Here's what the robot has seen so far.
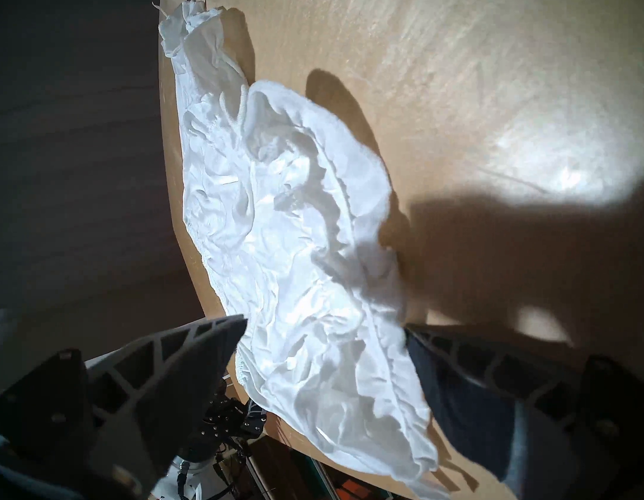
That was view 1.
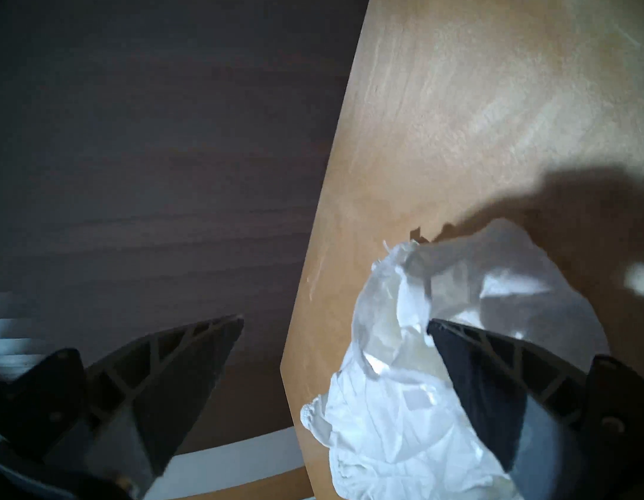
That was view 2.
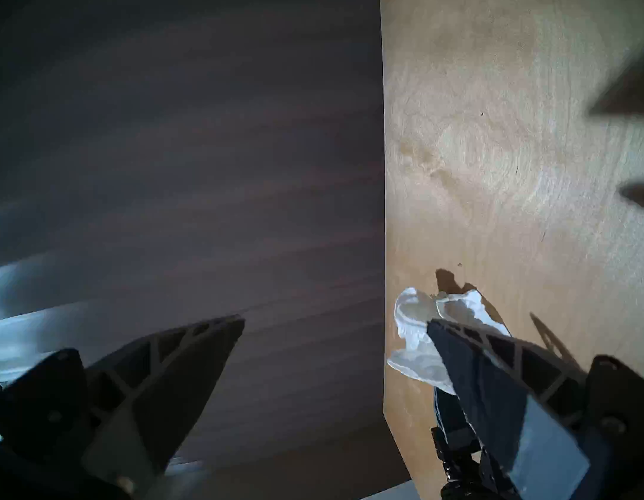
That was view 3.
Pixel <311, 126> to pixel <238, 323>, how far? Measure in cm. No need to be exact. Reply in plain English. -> I'd say 84 cm.
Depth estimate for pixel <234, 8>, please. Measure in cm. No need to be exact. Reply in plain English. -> The depth is 61 cm.
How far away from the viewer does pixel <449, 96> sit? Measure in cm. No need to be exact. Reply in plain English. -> 24 cm, roughly.
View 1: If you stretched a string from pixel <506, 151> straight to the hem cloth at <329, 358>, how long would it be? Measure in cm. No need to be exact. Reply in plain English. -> My estimate is 12 cm.
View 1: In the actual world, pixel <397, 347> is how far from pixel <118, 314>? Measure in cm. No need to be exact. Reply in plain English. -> Best guess: 222 cm.
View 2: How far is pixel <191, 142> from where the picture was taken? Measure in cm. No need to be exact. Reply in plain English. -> Maybe 75 cm.
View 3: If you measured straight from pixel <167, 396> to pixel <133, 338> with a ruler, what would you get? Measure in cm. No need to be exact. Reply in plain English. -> I get 135 cm.
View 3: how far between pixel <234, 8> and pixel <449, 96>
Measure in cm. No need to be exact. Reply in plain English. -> Around 67 cm.
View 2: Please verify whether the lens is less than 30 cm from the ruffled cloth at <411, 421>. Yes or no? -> Yes
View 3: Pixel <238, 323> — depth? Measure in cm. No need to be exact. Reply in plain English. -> Depth: 10 cm.
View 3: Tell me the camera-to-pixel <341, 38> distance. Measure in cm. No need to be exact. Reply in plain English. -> 72 cm, roughly.
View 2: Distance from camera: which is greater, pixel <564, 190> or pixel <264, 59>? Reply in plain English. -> My answer is pixel <264, 59>.
